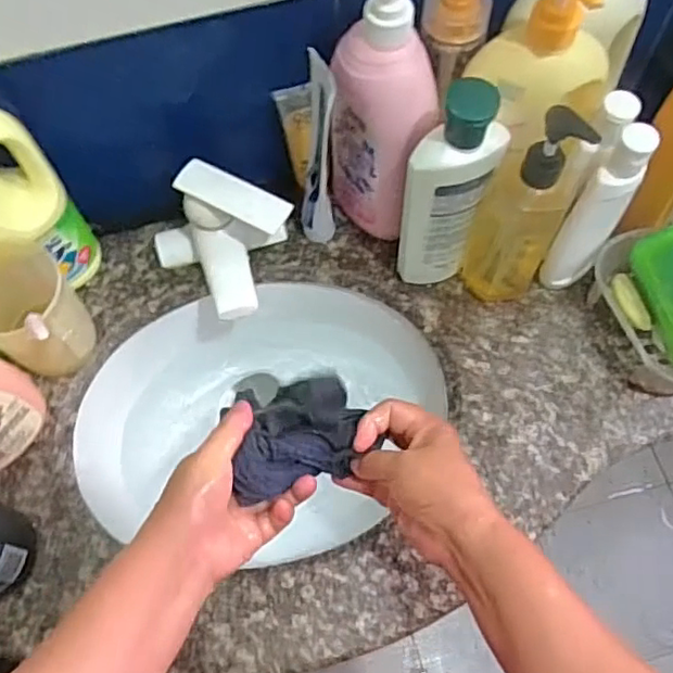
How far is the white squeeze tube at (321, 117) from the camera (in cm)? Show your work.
Edges: (320, 55), (317, 244)
Physical size ≈ 17.3 cm
Size in pixels = sqrt((320 - 317)^2 + (244 - 55)^2) = 189 px
Focal length ≈ 660 px
Distance from the camera = focal length * physical size / size in pixels = 660 * 17.3 / 189 = 60.4 cm
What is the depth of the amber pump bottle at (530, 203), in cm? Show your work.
Edges: (571, 109), (476, 298)
Physical size ≈ 18.0 cm
Size in pixels = sqrt((571 - 476)^2 + (298 - 109)^2) = 212 px
Distance from the camera = focal length * physical size / size in pixels = 660 * 18.0 / 212 = 56.0 cm
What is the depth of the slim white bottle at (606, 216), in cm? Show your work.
Edges: (649, 125), (551, 289)
Physical size ≈ 16.7 cm
Size in pixels = sqrt((649 - 551)^2 + (289 - 125)^2) = 191 px
Distance from the camera = focal length * physical size / size in pixels = 660 * 16.7 / 191 = 57.7 cm
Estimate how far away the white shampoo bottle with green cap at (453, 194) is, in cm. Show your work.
Edges: (487, 81), (406, 283)
Physical size ≈ 18.5 cm
Size in pixels = sqrt((487 - 406)^2 + (283 - 81)^2) = 218 px
Distance from the camera = focal length * physical size / size in pixels = 660 * 18.5 / 218 = 56.0 cm
